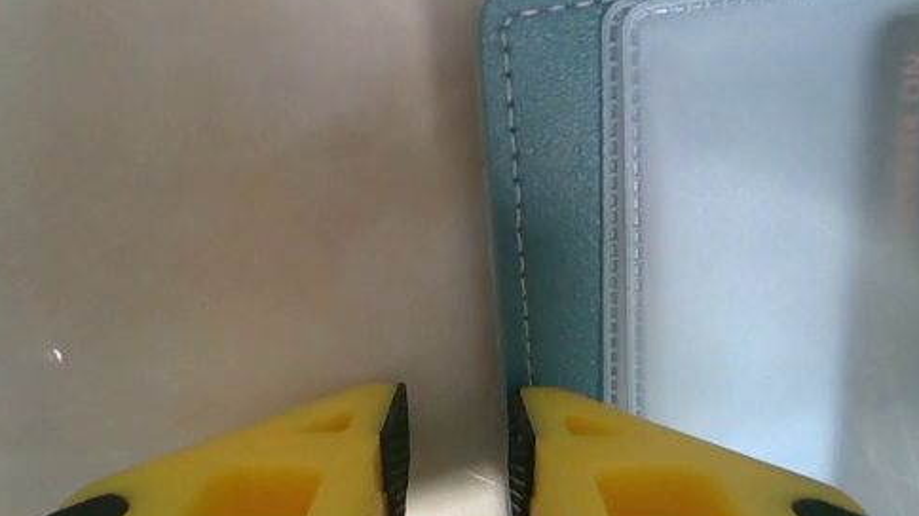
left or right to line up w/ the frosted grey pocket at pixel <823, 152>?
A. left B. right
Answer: B
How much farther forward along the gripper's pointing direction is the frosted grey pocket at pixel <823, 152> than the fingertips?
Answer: 13 millimeters.
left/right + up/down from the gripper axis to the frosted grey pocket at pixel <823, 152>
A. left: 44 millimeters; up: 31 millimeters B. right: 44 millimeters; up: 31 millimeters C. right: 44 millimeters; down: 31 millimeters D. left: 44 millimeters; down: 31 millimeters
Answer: B
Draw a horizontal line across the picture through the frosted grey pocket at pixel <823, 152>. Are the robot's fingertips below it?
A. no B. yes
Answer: B
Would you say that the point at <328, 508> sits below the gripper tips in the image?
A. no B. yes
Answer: B
